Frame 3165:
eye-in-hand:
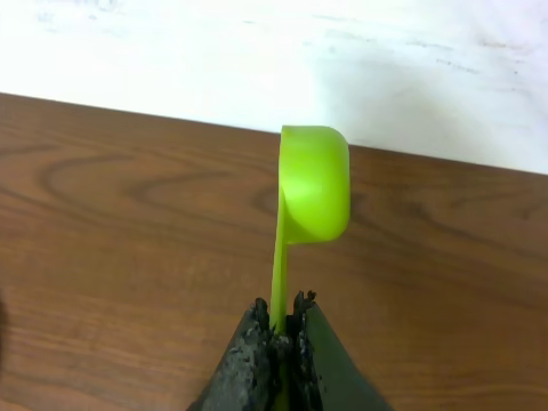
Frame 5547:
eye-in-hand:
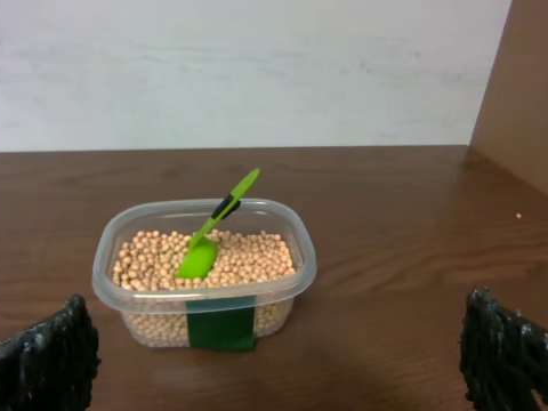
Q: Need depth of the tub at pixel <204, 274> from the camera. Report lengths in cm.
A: 29 cm
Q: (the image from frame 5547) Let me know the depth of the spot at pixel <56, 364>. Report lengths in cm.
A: 8 cm
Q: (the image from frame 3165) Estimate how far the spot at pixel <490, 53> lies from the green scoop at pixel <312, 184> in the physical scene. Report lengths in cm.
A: 30 cm
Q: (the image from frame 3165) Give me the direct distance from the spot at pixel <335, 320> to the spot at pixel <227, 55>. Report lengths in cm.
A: 27 cm
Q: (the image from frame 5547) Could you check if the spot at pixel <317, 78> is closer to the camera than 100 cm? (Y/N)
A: Y
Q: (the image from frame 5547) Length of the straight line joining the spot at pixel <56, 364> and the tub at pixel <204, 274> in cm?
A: 21 cm
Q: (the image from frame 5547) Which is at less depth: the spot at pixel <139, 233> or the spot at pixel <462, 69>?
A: The spot at pixel <139, 233>
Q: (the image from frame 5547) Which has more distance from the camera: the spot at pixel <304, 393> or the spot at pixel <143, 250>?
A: The spot at pixel <143, 250>
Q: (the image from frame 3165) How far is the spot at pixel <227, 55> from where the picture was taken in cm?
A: 36 cm
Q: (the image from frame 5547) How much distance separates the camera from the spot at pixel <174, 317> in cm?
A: 26 cm
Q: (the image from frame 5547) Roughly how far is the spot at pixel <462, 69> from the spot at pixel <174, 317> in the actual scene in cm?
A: 62 cm
